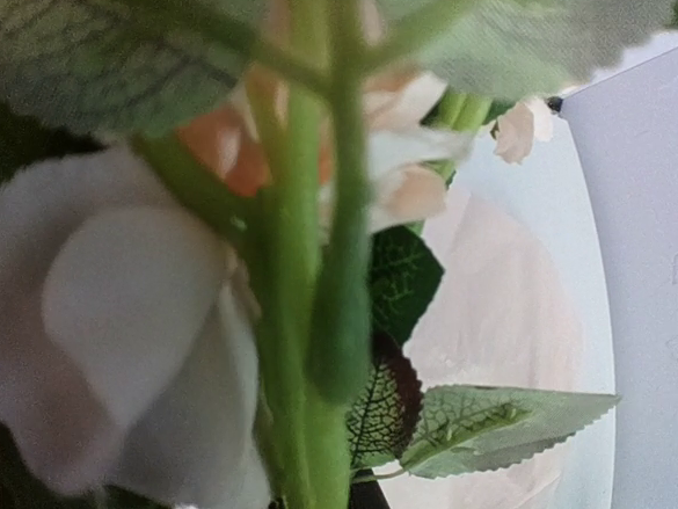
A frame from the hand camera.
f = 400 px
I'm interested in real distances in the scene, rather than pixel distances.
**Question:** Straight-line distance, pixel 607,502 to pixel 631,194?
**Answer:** 49.4 cm

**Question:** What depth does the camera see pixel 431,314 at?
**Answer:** 29.5 cm

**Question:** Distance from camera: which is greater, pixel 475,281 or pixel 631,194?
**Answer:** Pixel 631,194

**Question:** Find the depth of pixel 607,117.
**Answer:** 49.6 cm

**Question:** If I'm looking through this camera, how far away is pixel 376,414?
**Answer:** 7.0 cm

